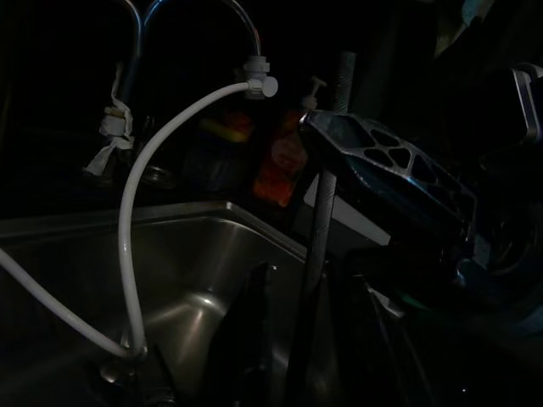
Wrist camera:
Question: What's the depth to pixel (364, 175)? Use cm. Answer in a sentence.
Answer: Pixel (364, 175) has a depth from the camera of 10.1 centimetres.

Question: i need the depth for pixel (494, 264)
Use cm. Answer in a sentence.
Answer: From the look of it, pixel (494, 264) is 12.1 centimetres from the camera.

Question: Say which is more distant from the camera: pixel (334, 132) or pixel (47, 225). Answer in a sentence.
Answer: From the camera's viewpoint, the farther of pixel (334, 132) and pixel (47, 225) is pixel (47, 225).

Question: Which has the lower depth value, pixel (254, 52) or pixel (265, 287)? Answer in a sentence.
Answer: From the camera's viewpoint, the closer of pixel (254, 52) and pixel (265, 287) is pixel (265, 287).

Question: What depth does the camera see pixel (127, 186) at? Use cm. Answer in a sentence.
Answer: The distance between the lens and pixel (127, 186) is 32.8 centimetres.

Question: How far apart, point to point, are pixel (254, 52) and pixel (127, 186)? Use cm. Answer in a sentence.
Answer: Measured point to point, pixel (254, 52) and pixel (127, 186) are 26.7 centimetres apart.

Question: What is the true 3D distance from pixel (334, 132) to pixel (265, 287)? Use cm. Answer in a sentence.
Answer: Pixel (265, 287) lies at a distance from pixel (334, 132) of about 4.8 centimetres.

